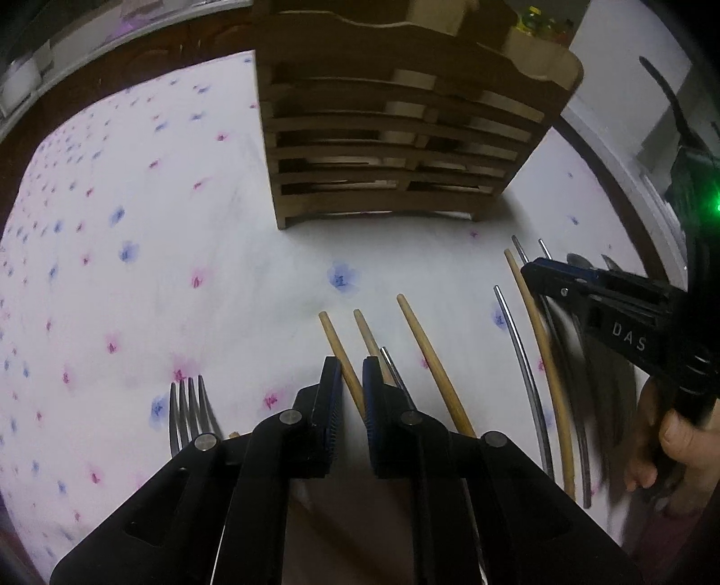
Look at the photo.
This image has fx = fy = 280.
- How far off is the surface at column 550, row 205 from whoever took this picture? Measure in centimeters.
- 20.3 centimeters.
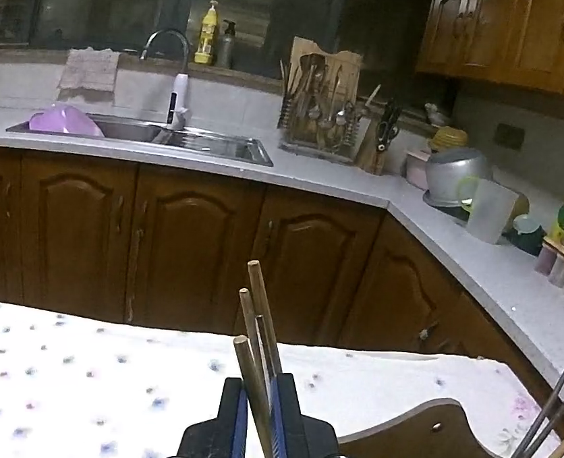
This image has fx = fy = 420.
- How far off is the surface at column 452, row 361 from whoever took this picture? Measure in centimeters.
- 51.8 centimeters.
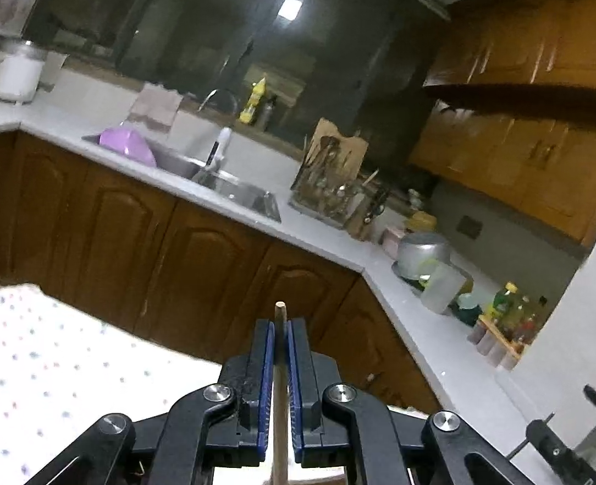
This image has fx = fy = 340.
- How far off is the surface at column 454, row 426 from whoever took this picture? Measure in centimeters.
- 6.5 centimeters.
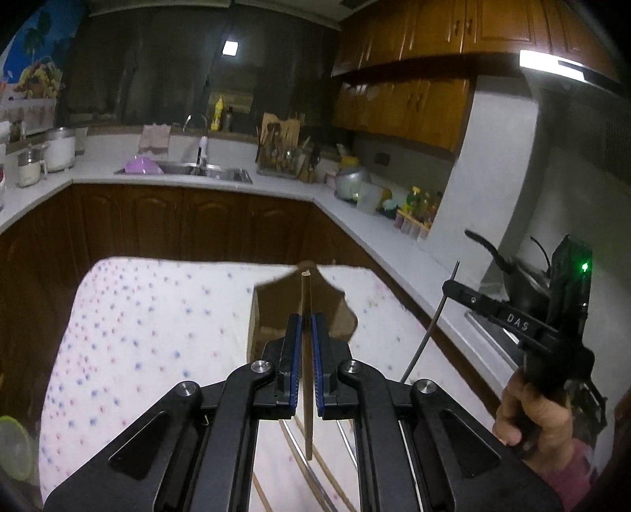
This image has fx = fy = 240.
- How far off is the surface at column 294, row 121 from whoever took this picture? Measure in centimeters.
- 151.3 centimeters.
